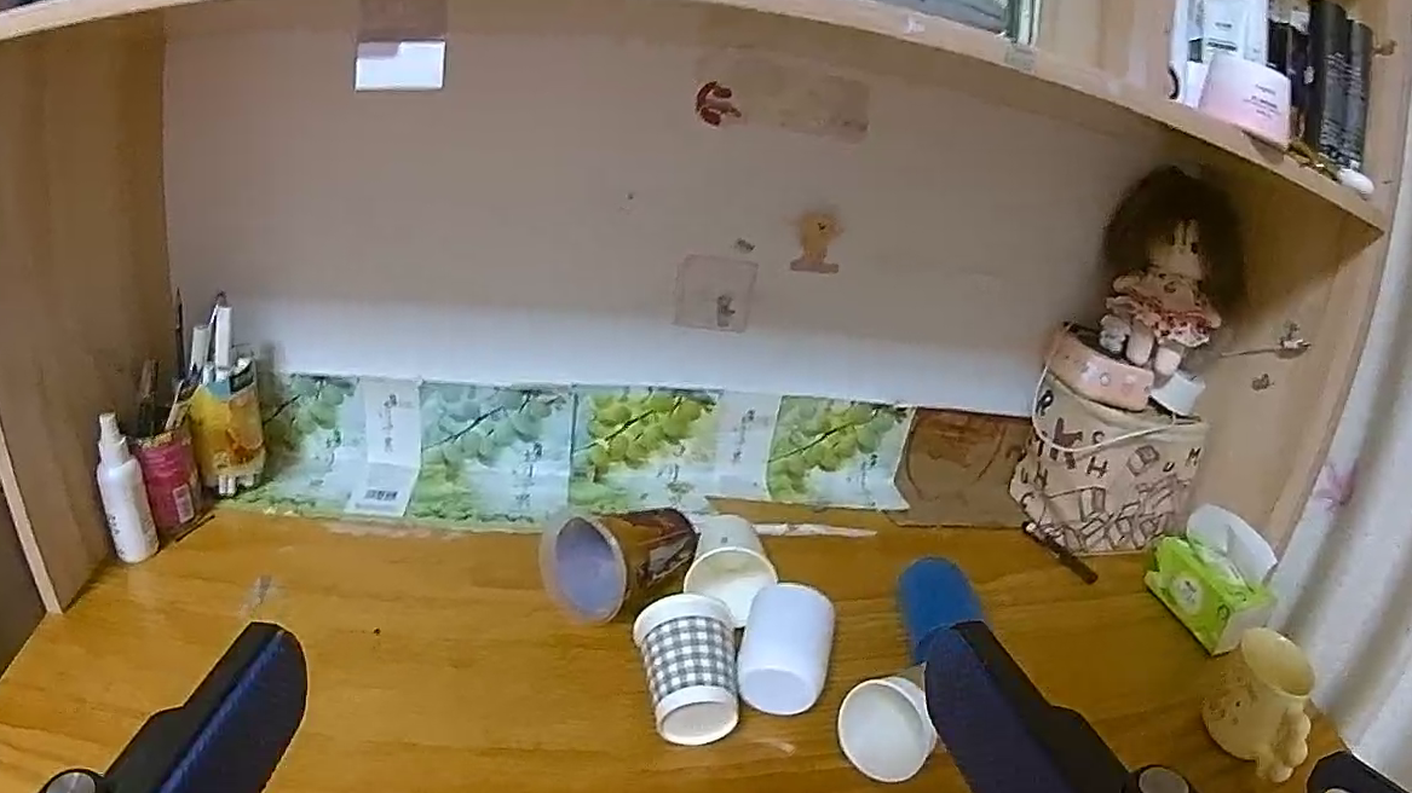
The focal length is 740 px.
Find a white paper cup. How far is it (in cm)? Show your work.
Position in the image: (683, 635)
Opposite edges: (648, 679), (735, 658)
Size in the image = √((735 - 648)² + (679 - 658)²) = 89 px
Real size ≈ 5.8 cm
Depth = focal length · real size / size in the image = 740 · 5.8 / 89 = 48.2 cm
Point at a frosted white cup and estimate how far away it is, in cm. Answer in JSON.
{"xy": [790, 624], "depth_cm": 49.7}
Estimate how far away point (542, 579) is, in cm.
58.5
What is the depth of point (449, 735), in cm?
44.7
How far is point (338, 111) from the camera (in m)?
0.61
